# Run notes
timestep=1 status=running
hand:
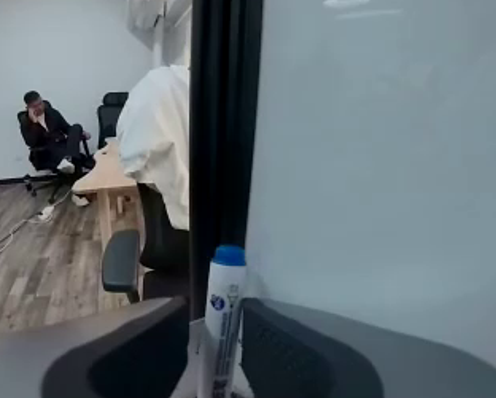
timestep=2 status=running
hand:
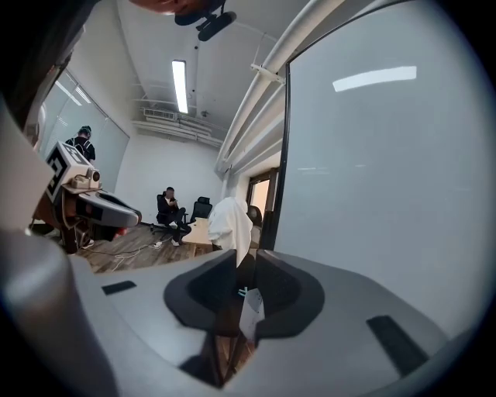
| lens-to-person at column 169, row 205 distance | 94.7 inches |
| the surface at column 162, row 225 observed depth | 105.0 inches |
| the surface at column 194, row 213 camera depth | 106.5 inches |
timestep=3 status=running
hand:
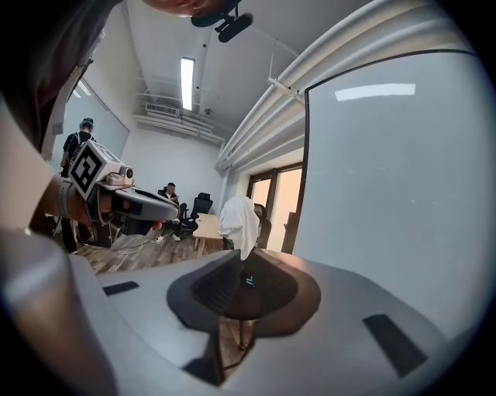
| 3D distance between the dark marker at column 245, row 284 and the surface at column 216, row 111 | 134.0 inches |
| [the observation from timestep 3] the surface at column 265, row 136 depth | 53.3 inches |
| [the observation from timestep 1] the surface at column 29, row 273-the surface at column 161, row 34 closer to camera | the surface at column 29, row 273 |
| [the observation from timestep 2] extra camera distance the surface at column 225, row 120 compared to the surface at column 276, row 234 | 98.8 inches |
